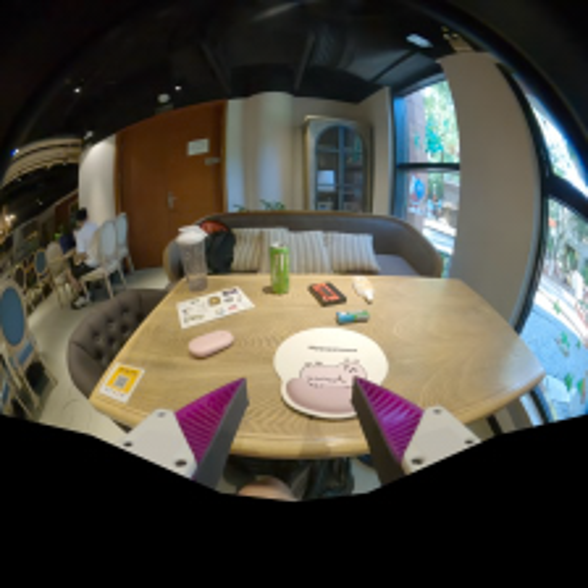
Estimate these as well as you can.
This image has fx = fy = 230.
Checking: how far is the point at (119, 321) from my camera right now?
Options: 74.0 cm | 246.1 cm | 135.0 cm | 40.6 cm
74.0 cm
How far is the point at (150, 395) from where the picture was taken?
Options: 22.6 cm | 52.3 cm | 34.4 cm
34.4 cm
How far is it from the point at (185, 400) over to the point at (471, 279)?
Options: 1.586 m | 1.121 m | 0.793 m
1.586 m
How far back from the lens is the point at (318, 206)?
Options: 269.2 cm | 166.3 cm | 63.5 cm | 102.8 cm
269.2 cm
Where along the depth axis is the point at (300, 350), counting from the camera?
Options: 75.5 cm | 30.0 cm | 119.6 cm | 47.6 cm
47.6 cm
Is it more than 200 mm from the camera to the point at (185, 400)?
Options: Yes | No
Yes
